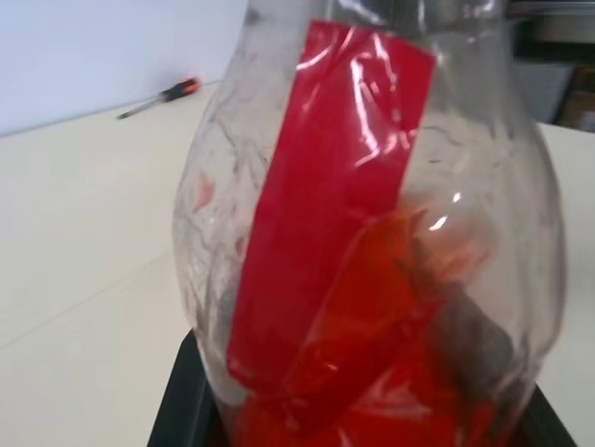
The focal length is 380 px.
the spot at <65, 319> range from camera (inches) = 10.1
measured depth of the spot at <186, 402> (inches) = 2.4
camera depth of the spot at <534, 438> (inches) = 2.4
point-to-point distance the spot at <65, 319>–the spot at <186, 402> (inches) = 9.6
